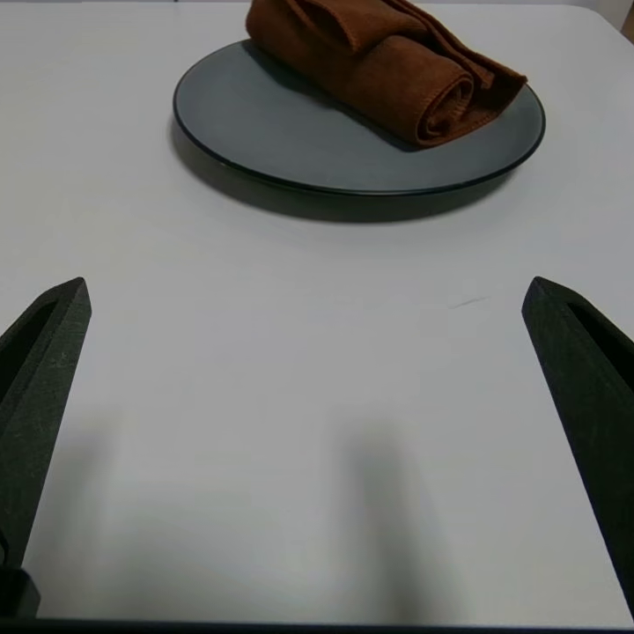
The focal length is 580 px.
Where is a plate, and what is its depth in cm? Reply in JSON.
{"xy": [256, 115], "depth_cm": 38.1}
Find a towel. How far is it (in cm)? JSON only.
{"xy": [370, 47], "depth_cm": 35.4}
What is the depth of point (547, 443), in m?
0.212
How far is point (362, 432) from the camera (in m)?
0.216
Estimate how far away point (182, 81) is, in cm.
38.3
